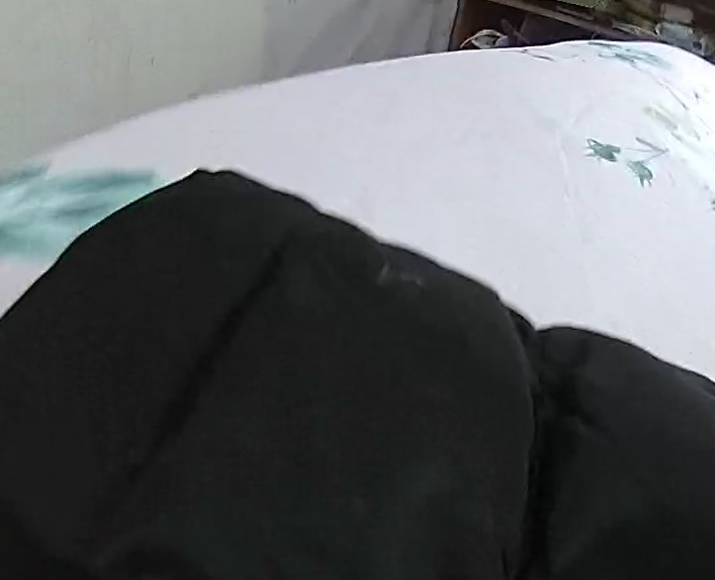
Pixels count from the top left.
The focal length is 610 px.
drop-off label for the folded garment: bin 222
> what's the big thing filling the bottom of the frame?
It's a piece of black fabric, possibly clothing.
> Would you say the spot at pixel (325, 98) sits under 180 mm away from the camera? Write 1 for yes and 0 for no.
0
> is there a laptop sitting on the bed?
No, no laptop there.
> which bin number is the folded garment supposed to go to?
It should go to bin 222.
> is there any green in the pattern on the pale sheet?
Yes, there is.
